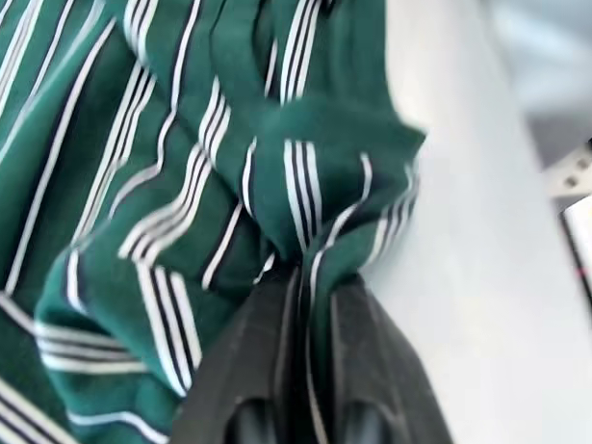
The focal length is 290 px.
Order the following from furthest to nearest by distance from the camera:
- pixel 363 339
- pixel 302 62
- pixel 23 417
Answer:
1. pixel 302 62
2. pixel 23 417
3. pixel 363 339

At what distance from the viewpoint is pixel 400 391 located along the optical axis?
53 millimetres

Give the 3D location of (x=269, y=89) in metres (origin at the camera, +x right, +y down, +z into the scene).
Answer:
(-0.010, -0.050, 0.114)

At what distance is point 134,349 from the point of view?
0.071 meters

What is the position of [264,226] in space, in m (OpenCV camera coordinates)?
(-0.010, 0.002, 0.088)

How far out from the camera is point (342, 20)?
0.433 ft

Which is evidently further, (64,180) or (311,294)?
(64,180)

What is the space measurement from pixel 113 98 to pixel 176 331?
0.329 ft

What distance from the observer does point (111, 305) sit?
0.233 ft

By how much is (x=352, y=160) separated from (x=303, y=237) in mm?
26

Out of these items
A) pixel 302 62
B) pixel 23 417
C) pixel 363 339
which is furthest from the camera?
pixel 302 62

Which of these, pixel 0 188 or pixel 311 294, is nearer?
pixel 311 294

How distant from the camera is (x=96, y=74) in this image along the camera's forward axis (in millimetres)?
122

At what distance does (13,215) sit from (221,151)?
0.255 feet

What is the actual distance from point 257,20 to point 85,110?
0.251 feet

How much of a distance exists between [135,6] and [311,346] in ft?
0.484

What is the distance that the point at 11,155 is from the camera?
0.111 meters

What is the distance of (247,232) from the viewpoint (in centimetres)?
9.3

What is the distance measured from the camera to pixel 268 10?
5.10 inches

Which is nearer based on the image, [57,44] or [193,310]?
[193,310]

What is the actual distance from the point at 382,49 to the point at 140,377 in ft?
0.511

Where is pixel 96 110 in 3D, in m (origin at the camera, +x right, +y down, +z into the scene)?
(-0.078, -0.043, 0.119)

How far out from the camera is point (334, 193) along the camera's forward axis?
83mm
